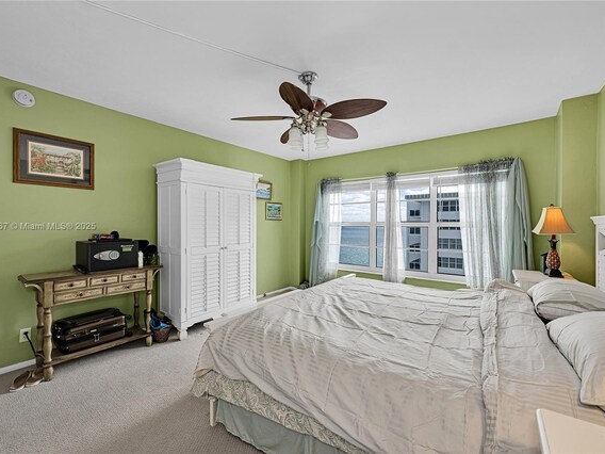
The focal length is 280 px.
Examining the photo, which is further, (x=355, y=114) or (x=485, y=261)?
(x=485, y=261)

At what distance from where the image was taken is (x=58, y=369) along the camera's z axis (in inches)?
102

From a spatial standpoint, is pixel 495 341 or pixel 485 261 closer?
pixel 495 341

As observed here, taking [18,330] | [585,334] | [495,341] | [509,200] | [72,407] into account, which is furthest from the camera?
[509,200]

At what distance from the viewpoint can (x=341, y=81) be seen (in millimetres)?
2508

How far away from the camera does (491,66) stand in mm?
2304

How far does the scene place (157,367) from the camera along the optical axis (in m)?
2.67

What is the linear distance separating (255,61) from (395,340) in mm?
2240

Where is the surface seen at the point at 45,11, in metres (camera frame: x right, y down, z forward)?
(-1.59, -1.33, 1.72)

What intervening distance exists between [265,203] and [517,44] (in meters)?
3.83

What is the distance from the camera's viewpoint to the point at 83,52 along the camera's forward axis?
2125 millimetres

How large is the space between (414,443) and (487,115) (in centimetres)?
352

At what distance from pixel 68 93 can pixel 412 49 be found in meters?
3.21

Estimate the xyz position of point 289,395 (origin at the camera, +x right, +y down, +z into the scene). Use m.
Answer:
(-0.07, 0.86, 1.43)

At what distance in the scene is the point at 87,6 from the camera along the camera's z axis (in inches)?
66.3

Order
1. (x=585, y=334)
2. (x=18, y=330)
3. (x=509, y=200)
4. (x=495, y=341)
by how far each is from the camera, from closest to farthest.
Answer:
(x=585, y=334) < (x=495, y=341) < (x=18, y=330) < (x=509, y=200)

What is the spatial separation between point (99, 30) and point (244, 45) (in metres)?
0.96

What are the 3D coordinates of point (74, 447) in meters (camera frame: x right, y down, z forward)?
(-1.41, 1.36, 1.72)

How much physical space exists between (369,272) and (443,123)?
8.24 feet

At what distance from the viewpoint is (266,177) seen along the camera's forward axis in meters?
5.04

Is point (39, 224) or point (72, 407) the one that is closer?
point (72, 407)

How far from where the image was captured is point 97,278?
2.68 metres

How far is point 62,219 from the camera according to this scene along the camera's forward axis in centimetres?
281
